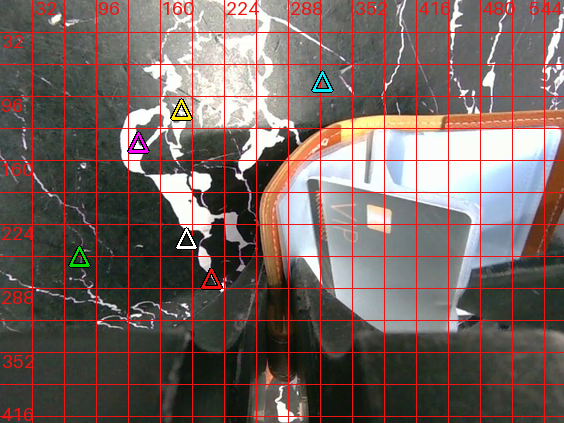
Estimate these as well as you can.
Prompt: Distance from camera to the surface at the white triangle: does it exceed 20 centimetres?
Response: no

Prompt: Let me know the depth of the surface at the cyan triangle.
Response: about 13.3 centimetres

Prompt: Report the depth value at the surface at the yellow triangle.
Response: about 11.7 centimetres

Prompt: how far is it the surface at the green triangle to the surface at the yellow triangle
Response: about 5.8 centimetres

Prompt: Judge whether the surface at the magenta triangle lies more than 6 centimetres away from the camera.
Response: yes

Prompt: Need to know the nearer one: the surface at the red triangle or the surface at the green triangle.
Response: the surface at the green triangle

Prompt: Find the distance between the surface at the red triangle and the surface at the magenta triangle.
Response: about 6.2 centimetres

